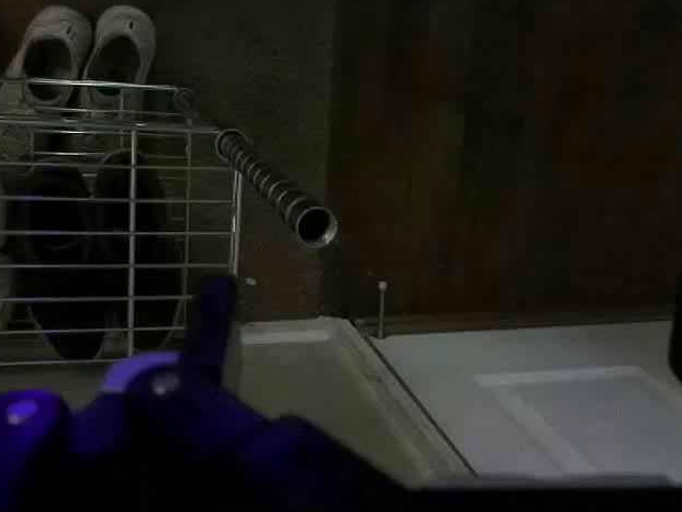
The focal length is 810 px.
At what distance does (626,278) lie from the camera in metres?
1.396

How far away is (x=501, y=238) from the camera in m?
1.309

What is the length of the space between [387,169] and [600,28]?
1.293 feet

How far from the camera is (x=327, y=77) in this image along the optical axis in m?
1.164

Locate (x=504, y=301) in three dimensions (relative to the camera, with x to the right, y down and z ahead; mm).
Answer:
(269, 75, 1345)

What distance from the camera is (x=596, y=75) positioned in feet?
4.155

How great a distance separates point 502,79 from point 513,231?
0.803 feet

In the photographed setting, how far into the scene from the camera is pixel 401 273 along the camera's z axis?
4.211 ft

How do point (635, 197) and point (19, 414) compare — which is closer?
point (19, 414)

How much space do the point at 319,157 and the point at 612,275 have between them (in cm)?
55.7

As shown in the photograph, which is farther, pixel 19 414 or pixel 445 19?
pixel 445 19

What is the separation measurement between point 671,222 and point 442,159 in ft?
1.430

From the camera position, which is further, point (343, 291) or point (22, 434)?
point (343, 291)

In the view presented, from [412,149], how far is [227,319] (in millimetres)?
1112

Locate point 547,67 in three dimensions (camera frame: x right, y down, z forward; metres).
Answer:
(0.315, -0.289, 1.241)

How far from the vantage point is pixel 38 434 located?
0.336 feet

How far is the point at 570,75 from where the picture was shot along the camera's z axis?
1.255 metres

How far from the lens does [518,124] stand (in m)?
1.258

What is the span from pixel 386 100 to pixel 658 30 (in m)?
0.453

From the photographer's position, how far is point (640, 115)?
130.8 cm

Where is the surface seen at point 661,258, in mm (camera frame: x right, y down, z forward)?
(547, 4, 1401)
